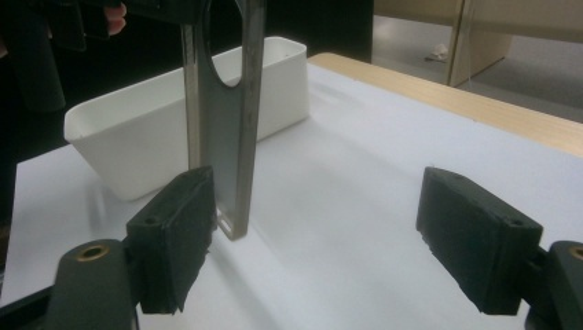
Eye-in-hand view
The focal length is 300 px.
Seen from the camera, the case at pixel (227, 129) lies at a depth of 17.4cm.
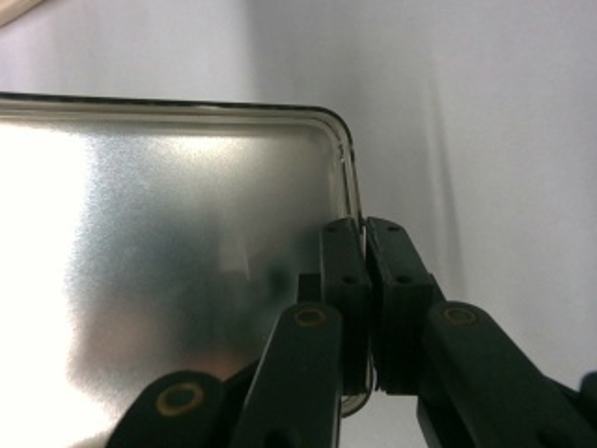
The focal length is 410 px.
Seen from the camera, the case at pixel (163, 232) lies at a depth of 13.2cm.
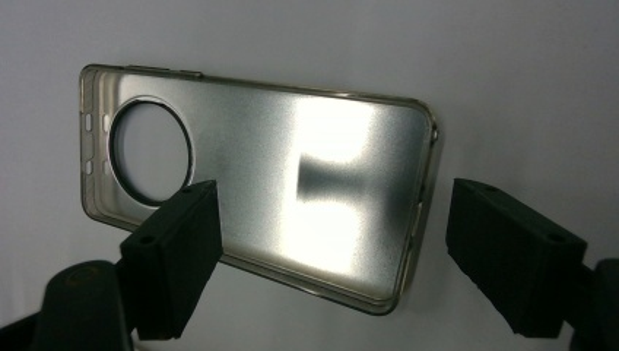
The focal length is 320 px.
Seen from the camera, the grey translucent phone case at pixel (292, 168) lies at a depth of 13.4cm.
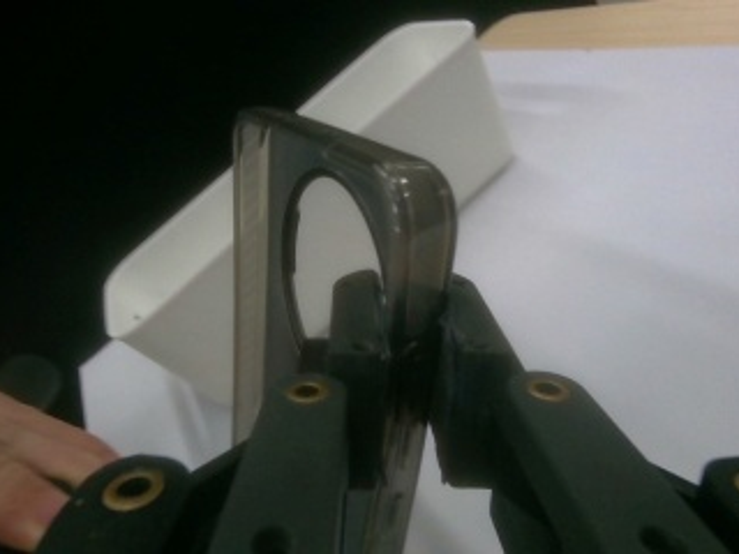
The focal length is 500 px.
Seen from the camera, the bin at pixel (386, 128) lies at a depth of 28.6cm.
